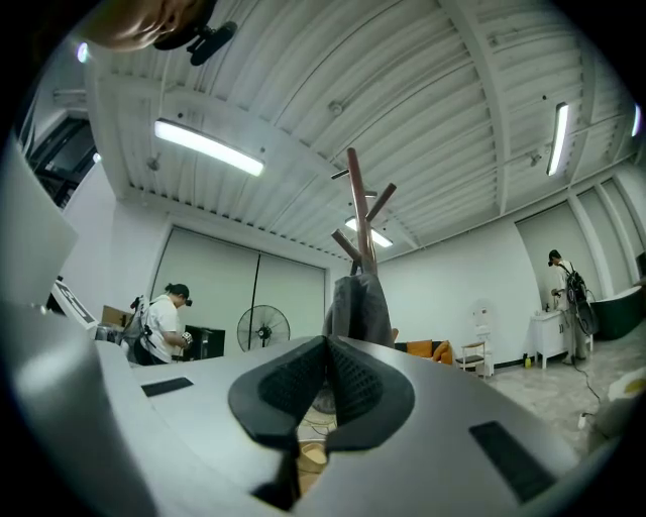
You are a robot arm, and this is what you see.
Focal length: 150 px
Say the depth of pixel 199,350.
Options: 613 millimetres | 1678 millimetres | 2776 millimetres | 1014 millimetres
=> 1678 millimetres
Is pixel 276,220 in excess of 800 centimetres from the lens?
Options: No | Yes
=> No
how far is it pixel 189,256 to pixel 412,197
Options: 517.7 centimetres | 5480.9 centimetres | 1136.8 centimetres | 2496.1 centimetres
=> 517.7 centimetres
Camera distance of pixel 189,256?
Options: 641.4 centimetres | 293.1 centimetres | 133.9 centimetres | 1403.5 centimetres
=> 293.1 centimetres
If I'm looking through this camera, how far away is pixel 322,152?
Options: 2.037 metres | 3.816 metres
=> 2.037 metres
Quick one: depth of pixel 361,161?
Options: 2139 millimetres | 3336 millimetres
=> 2139 millimetres
